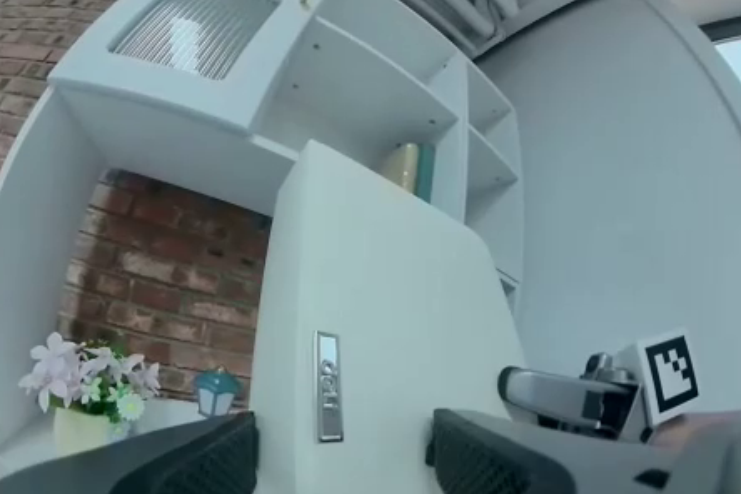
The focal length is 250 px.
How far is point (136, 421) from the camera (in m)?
0.37
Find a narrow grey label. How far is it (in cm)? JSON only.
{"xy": [329, 388], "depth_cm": 8.2}
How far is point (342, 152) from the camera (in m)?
0.64
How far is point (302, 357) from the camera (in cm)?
8.2
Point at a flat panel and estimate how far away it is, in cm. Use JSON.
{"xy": [374, 356], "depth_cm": 9.7}
